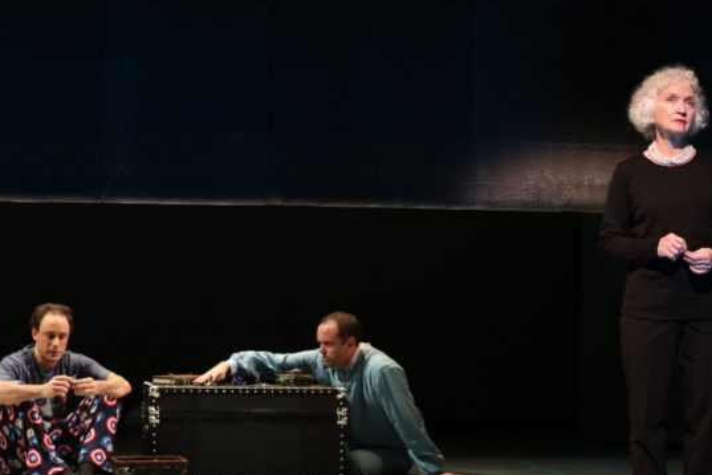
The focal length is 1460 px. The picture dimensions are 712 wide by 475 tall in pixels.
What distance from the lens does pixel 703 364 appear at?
464 centimetres

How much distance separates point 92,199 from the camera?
6.77 metres

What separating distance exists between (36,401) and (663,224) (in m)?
3.09

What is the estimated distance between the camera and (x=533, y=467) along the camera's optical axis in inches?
302

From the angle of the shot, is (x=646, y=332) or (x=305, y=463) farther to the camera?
(x=305, y=463)

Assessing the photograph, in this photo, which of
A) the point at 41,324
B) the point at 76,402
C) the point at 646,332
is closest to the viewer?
the point at 646,332

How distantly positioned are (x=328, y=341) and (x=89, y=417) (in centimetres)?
111

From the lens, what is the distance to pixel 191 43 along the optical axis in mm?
6982

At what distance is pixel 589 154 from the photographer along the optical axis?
710 cm

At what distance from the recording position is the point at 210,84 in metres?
6.97

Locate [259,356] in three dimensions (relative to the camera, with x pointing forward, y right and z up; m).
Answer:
(6.86, -0.46, -0.56)

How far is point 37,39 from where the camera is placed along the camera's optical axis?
689cm

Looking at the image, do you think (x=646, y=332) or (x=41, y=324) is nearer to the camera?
(x=646, y=332)

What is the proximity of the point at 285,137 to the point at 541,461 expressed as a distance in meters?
2.48

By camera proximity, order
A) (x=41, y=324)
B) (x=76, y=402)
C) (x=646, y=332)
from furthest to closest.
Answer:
(x=76, y=402) > (x=41, y=324) > (x=646, y=332)

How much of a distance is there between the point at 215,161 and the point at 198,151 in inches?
3.7

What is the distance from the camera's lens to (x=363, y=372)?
263 inches

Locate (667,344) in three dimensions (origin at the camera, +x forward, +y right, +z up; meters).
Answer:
(4.66, 1.00, -0.34)

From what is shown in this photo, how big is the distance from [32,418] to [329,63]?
218cm

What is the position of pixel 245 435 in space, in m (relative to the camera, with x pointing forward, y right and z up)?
(6.49, -0.49, -0.88)

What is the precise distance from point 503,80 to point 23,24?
2.30m

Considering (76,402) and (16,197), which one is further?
(76,402)

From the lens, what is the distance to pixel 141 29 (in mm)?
6949
